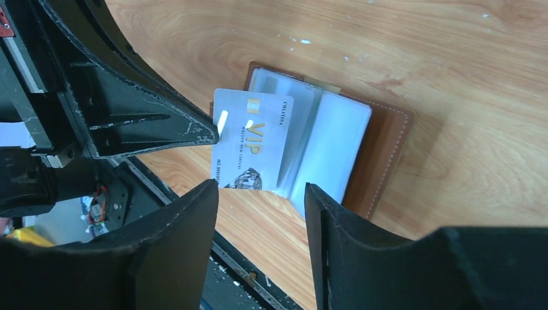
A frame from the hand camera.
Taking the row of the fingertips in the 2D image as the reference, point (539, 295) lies below it.
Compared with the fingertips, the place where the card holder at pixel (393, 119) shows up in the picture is higher.
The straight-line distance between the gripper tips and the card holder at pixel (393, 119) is 11 cm.
